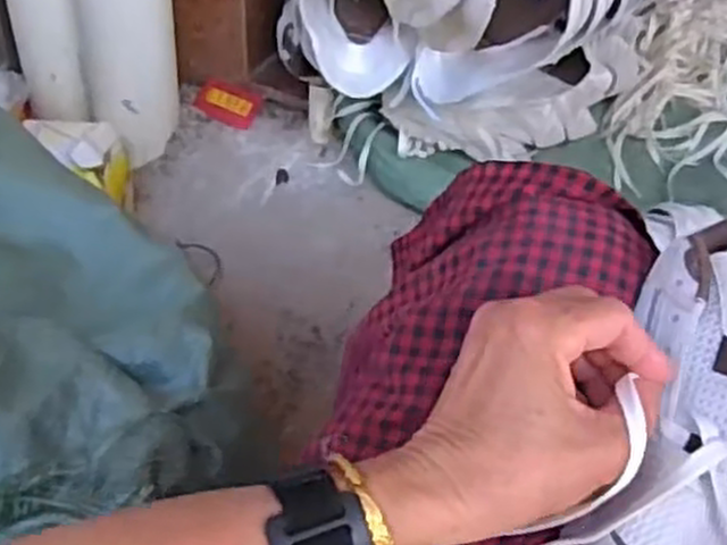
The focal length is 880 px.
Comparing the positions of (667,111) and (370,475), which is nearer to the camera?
(370,475)

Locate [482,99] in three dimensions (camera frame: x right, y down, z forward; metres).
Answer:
(0.126, -0.183, 0.937)

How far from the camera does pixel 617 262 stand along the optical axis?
438mm

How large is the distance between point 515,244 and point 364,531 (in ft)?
0.573

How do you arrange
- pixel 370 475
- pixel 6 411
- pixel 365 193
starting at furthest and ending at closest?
pixel 365 193 → pixel 6 411 → pixel 370 475

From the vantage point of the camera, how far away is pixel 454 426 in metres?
0.347

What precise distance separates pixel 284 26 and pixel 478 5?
33.0 centimetres

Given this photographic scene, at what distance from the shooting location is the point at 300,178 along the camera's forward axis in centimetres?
107.7

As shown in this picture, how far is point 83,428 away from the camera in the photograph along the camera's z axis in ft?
1.851

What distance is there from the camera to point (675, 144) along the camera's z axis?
1063 millimetres

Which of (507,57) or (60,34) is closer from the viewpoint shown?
(507,57)

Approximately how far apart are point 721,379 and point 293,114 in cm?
81.4

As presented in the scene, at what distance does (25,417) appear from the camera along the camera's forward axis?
1.810 ft

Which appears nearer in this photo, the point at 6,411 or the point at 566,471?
the point at 566,471

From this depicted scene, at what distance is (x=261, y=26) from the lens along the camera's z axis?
1109 millimetres

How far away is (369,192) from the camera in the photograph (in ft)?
3.416

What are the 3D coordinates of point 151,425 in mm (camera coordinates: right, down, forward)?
(-133, 96, 554)

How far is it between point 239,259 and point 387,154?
21.2 centimetres

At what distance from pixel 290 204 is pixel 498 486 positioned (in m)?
0.751

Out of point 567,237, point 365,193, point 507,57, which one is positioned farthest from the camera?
point 365,193

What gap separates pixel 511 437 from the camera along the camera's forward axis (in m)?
0.340

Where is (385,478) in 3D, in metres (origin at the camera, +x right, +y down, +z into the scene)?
(0.008, 0.077, 0.332)

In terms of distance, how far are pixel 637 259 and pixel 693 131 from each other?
70.0 cm
